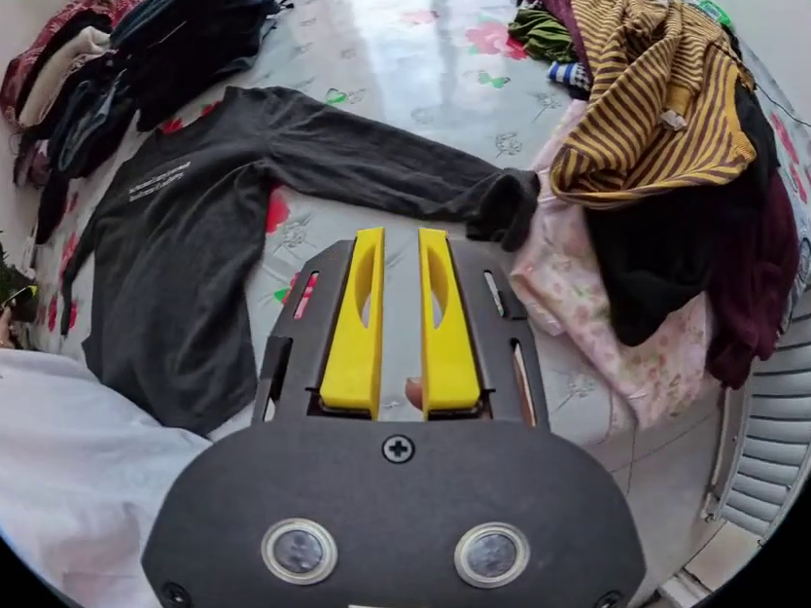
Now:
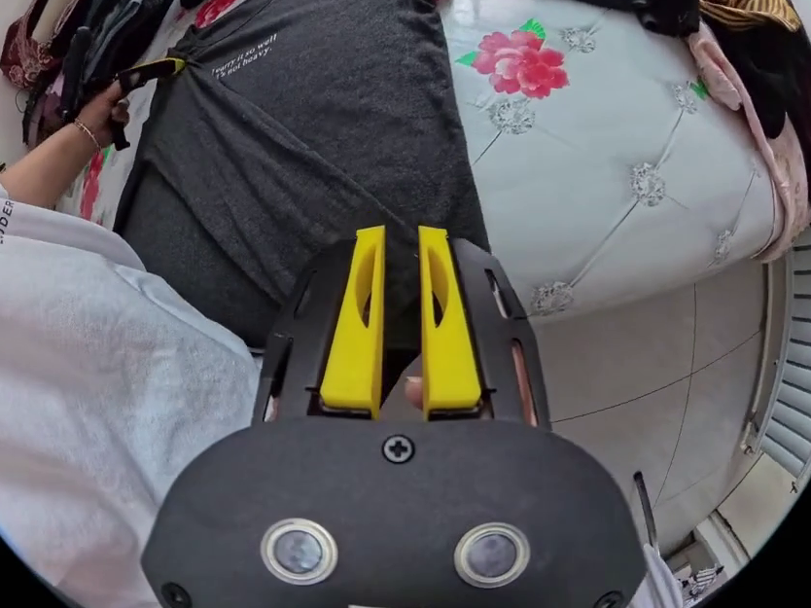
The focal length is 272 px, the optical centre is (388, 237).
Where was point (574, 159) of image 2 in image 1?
hidden
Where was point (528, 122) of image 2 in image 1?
hidden
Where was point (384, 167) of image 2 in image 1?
[221, 370]
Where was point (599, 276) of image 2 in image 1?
hidden
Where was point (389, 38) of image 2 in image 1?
[237, 262]
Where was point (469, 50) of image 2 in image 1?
[281, 287]
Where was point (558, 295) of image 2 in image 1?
hidden
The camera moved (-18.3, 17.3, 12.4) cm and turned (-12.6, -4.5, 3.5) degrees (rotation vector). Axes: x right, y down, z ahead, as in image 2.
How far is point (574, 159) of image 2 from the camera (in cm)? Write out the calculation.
Match in image 1: hidden, so can't triangulate
Estimated depth ~ 18.2 cm
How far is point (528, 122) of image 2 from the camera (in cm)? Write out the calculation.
Match in image 1: hidden, so can't triangulate
Estimated depth ~ 19.5 cm
